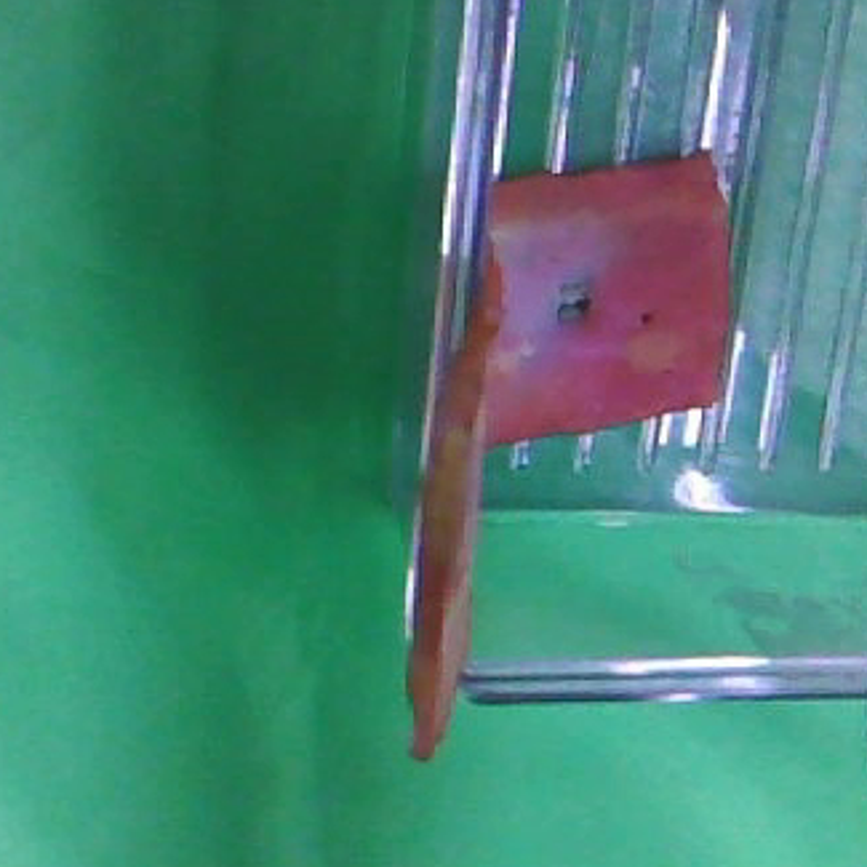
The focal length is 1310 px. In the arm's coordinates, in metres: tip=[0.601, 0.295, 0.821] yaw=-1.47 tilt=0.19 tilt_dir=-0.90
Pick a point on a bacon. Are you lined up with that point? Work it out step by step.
Bacon: at (590, 305)
Spot straight below the gripper: (241, 364)
Offset right in the picture ≈ 0.056 m
Offset up in the picture ≈ 0.009 m
Picture right, in the arm's axes = (cos(yaw), sin(yaw)) = (cos(-1.47), sin(-1.47)) = (0.101, -0.995)
Picture up, in the arm's axes = (-sin(yaw), cos(yaw)) = (0.995, 0.101)
Move = offset right × picture right + offset up × picture up = 0.056 × (0.101, -0.995) + 0.009 × (0.995, 0.101) = (0.015, -0.055) m
Target = tip + move = (0.601, 0.295) + (0.015, -0.055) = (0.616, 0.240) m
Distance to move = √(0.015² + (-0.055)²) = 0.057 m
Lined up (within 0.02 m)? 0.057 ≥ 0.02, so no
